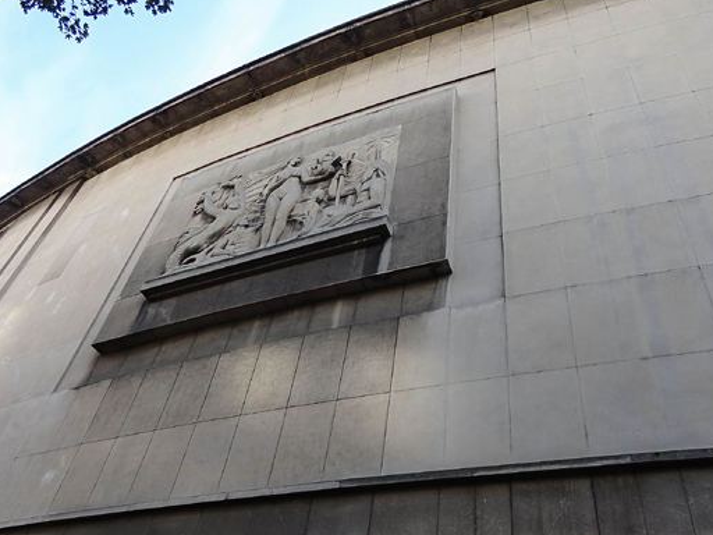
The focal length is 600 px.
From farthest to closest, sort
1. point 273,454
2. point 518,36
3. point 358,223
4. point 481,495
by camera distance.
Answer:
point 518,36 > point 358,223 > point 273,454 > point 481,495

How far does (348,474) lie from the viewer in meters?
7.13

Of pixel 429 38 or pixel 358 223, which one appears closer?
pixel 358 223

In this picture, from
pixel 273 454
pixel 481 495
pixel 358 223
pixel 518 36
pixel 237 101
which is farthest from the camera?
pixel 237 101

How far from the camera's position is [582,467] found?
6025mm

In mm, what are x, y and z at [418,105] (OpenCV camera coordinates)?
(1278, -3348, 12439)

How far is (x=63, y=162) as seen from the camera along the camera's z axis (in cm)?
1924

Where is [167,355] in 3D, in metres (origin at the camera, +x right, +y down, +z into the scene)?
(-3.33, 1.56, 10.41)

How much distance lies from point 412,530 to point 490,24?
1150 centimetres

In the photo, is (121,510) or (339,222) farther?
(339,222)

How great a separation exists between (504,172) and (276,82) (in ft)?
28.8

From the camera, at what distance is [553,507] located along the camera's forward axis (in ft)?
19.6

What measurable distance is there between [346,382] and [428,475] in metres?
1.99

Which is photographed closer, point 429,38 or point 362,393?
point 362,393

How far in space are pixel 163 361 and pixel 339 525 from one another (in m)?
5.00

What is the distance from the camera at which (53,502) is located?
353 inches

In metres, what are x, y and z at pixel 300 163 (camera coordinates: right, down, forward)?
(-1.18, -2.16, 12.45)

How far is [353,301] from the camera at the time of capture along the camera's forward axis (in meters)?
9.25

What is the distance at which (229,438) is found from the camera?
8.35m

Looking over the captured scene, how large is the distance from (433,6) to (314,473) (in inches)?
458

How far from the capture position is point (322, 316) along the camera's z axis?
933 centimetres

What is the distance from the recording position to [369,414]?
7.62 meters

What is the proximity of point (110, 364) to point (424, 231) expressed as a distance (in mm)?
6327
